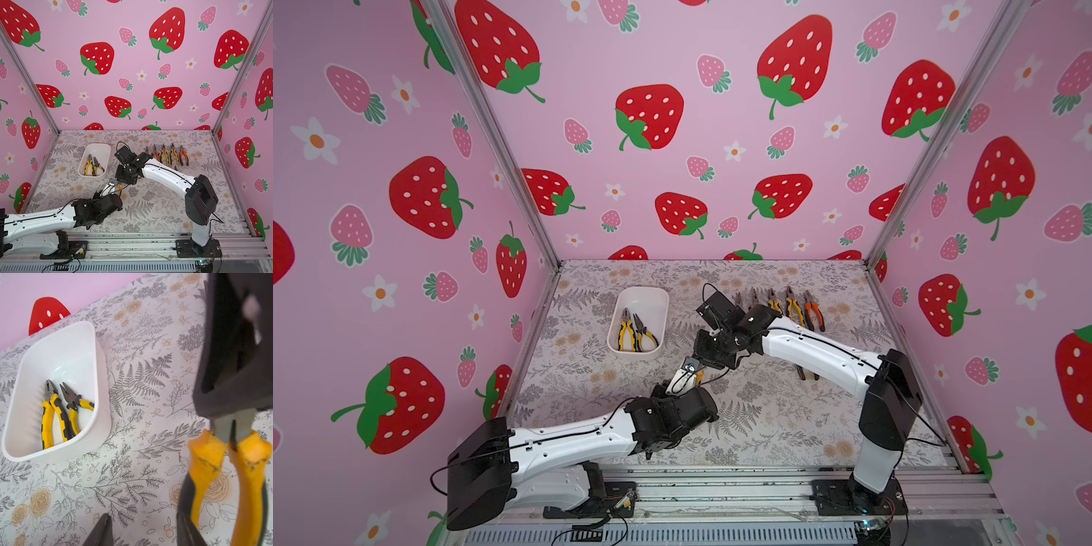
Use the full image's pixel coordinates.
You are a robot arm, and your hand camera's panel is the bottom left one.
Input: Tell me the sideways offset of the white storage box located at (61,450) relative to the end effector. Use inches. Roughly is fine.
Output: 5 in left.
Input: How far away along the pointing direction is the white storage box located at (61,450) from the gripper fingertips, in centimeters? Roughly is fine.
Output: About 12 cm.
